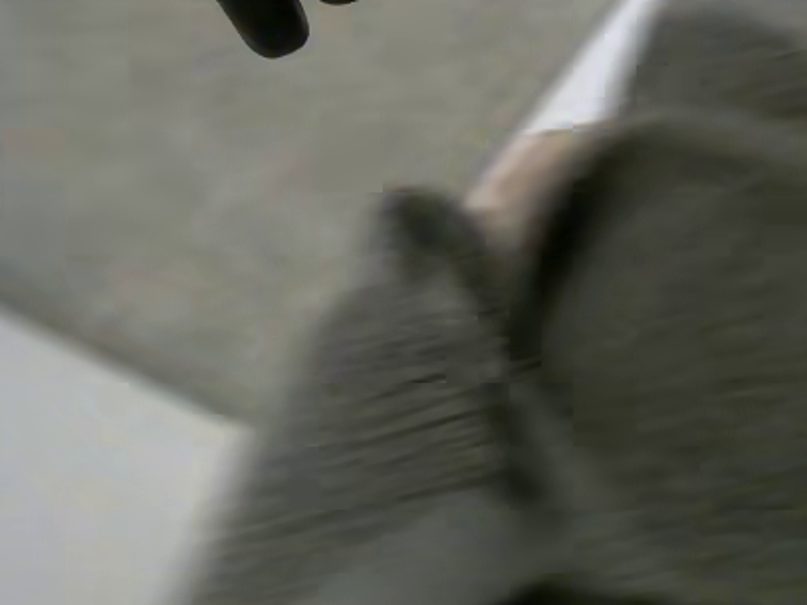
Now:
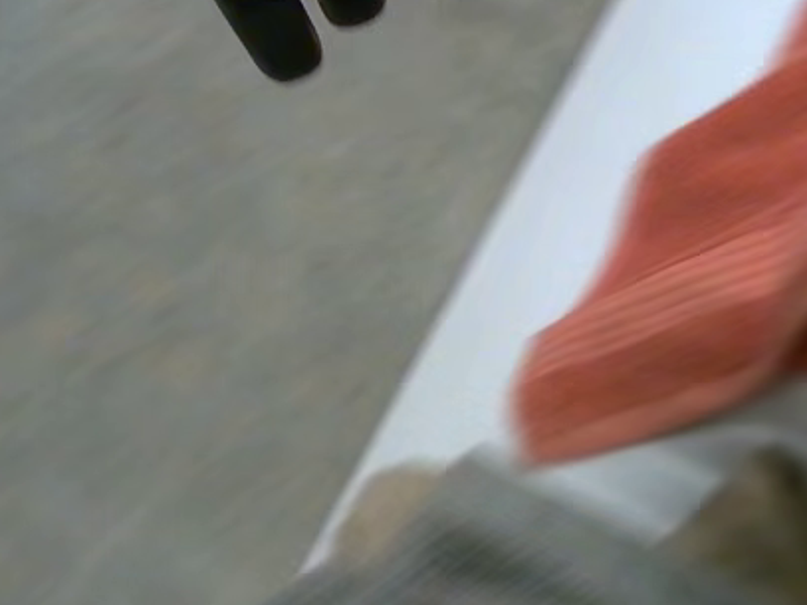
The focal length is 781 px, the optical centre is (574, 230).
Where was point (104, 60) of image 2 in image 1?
out of view
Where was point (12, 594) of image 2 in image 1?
[154, 209]
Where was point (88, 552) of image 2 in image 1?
[225, 187]
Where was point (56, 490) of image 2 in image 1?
[200, 116]
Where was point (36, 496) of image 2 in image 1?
[181, 117]
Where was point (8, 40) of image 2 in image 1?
out of view
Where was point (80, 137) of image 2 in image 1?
out of view
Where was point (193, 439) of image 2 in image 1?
[337, 97]
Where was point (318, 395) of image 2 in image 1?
[467, 81]
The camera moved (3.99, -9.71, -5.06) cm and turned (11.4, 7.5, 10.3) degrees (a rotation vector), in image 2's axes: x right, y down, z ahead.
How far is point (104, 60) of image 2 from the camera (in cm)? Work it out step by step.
Match in image 1: out of view, so can't triangulate
Depth by eye ≈ 49.7 cm
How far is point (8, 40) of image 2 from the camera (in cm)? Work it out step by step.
Match in image 1: out of view, so can't triangulate
Depth by eye ≈ 47.2 cm
